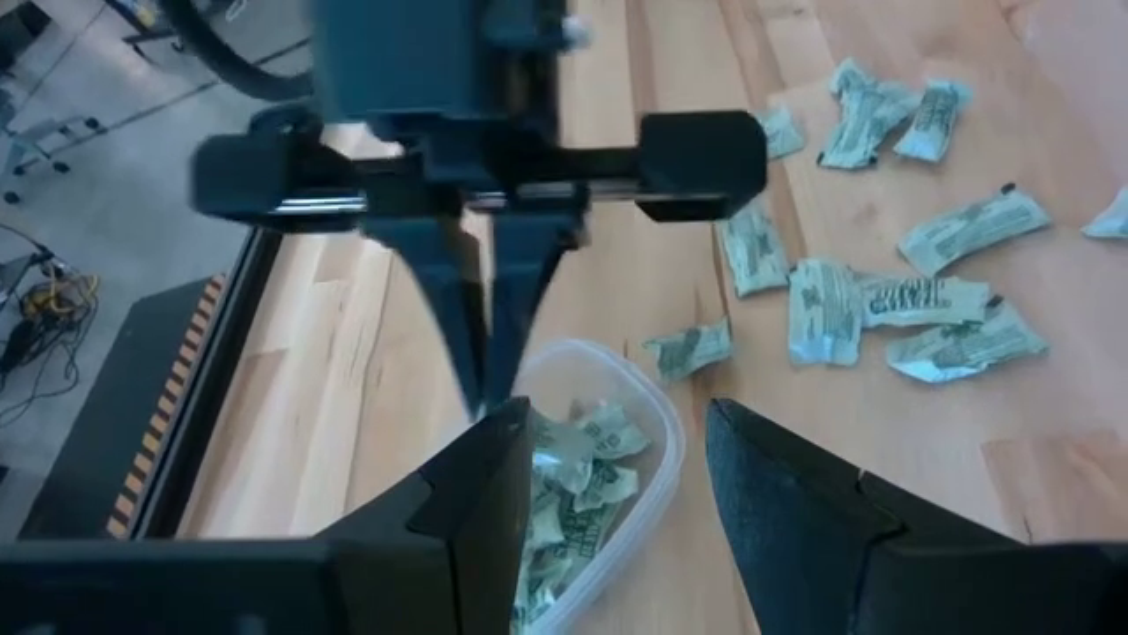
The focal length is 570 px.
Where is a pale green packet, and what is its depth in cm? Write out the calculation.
Pixel: (749, 237)
Endpoints: (726, 256), (780, 239)
Size in pixels = √((780 - 726)² + (256 - 239)²) = 57 px
True size ≈ 2.9 cm
Distance from the camera = focal length · true size / size in pixels = 570 · 2.9 / 57 = 29.0 cm
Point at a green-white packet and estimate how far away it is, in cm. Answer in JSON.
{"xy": [996, 219], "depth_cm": 25.7}
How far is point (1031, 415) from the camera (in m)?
0.220
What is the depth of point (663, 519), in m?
0.254
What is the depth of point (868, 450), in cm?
23.6
